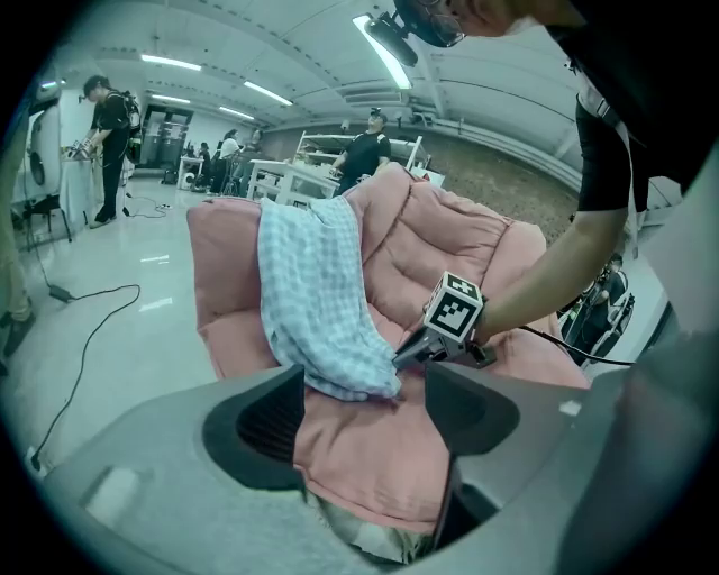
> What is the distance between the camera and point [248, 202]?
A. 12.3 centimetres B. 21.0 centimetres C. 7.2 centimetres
B
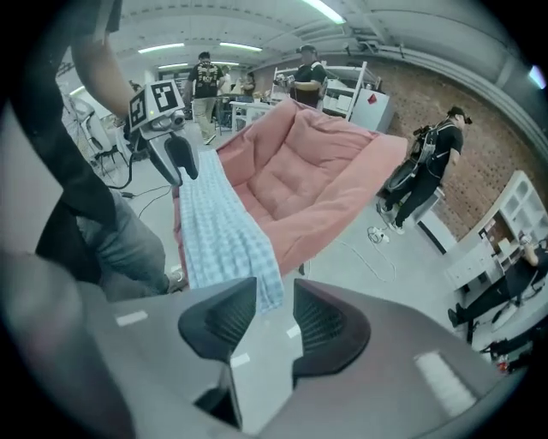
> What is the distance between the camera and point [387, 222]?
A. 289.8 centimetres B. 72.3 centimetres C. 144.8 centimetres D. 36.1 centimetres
C
